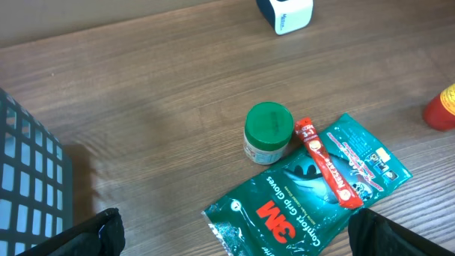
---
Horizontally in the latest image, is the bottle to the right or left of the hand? right
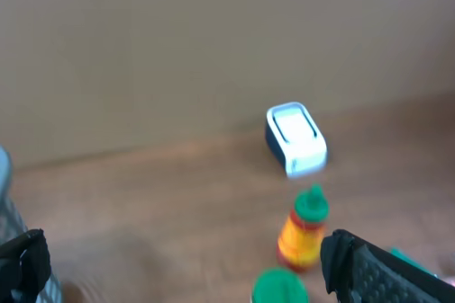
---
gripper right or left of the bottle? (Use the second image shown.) left
